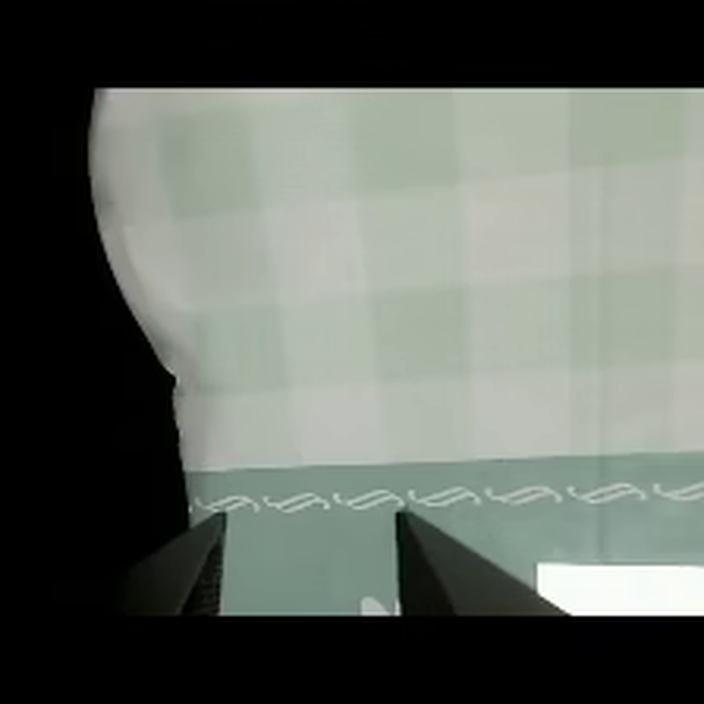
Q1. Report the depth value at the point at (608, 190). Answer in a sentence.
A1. From the lens, the point at (608, 190) is about 28.3 cm away.

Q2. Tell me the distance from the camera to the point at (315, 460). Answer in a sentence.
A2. From the viewpoint of this photo, the point at (315, 460) is 34.9 cm away.

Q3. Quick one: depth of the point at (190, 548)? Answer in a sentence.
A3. Relative to the camera, the point at (190, 548) sits at a depth of 16.4 cm.

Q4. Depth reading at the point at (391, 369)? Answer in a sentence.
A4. Along the camera's viewing axis, the point at (391, 369) is 32.6 cm out.

